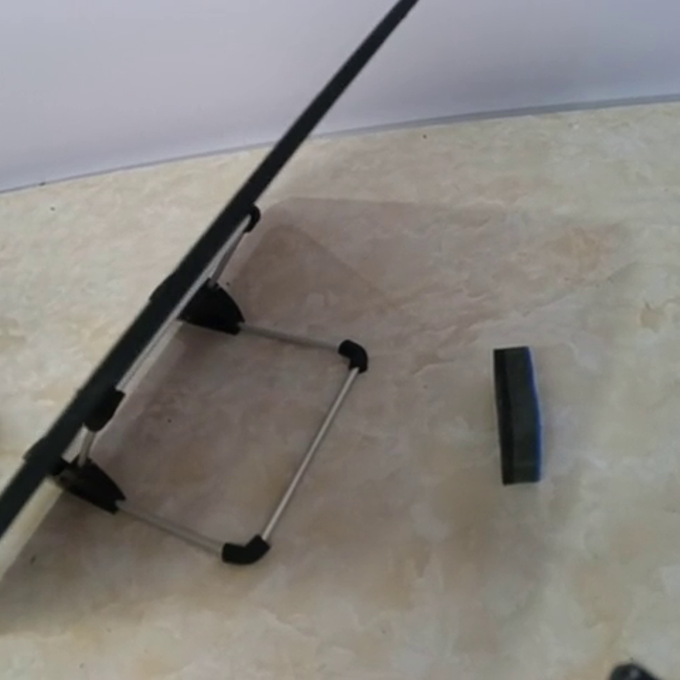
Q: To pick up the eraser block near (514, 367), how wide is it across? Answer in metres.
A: About 0.022 m.
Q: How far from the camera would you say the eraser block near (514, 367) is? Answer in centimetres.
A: Maybe 36.8 cm.
